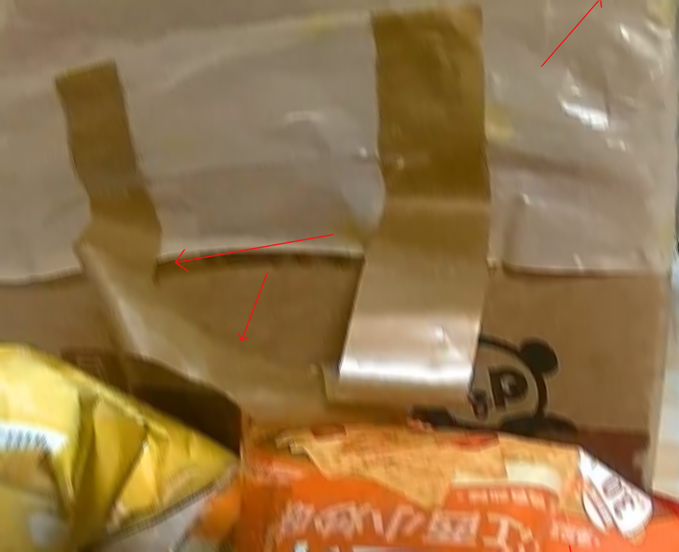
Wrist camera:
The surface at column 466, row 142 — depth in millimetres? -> 182 millimeters
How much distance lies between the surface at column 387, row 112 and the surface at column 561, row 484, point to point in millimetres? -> 104 millimeters
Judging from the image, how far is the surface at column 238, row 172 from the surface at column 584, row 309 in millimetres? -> 104 millimeters
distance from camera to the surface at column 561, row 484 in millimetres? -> 126 millimeters
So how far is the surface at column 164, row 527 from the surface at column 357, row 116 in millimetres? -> 157 millimeters
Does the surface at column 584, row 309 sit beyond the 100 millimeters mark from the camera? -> yes
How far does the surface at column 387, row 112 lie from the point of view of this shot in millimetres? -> 187 millimeters
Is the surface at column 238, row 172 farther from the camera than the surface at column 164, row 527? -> no
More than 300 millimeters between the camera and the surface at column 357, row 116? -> no
